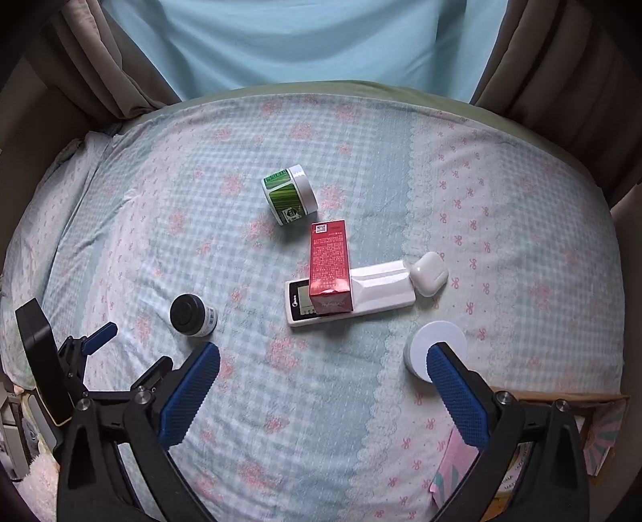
- How far does the camera sit from the surface at (304, 186)?
- Approx. 0.289 m
- How far does the camera sit from the surface at (145, 398)?
- Approx. 0.064 m
- How far does the camera sit from the surface at (377, 384)?
- Approx. 0.268 m
- How far does the camera sit from the surface at (146, 106)?
- Approx. 0.573 m
- How far does the camera sit from the surface at (454, 429)?
- Approx. 0.230 m
- How far does the camera sit from the surface at (160, 107)?
- Approx. 0.623 m
